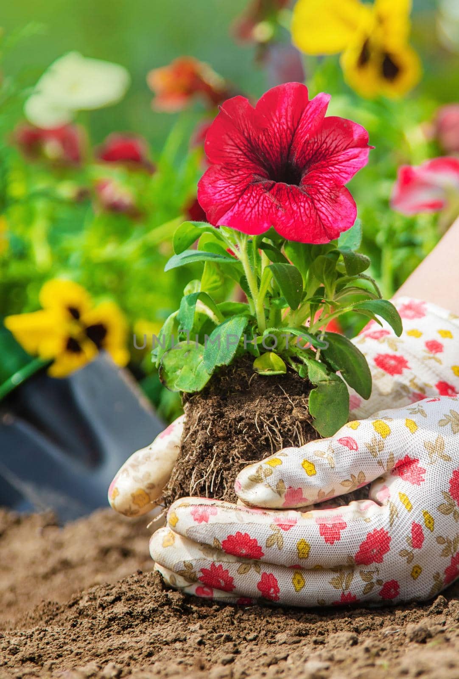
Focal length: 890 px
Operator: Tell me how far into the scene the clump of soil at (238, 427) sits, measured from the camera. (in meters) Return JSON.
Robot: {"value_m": 0.32}
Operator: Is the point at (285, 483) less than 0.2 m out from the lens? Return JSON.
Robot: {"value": false}
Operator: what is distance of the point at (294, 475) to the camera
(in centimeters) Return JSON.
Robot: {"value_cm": 30}
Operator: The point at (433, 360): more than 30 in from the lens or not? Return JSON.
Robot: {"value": false}
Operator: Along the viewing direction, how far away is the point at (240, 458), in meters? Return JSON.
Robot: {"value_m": 0.32}
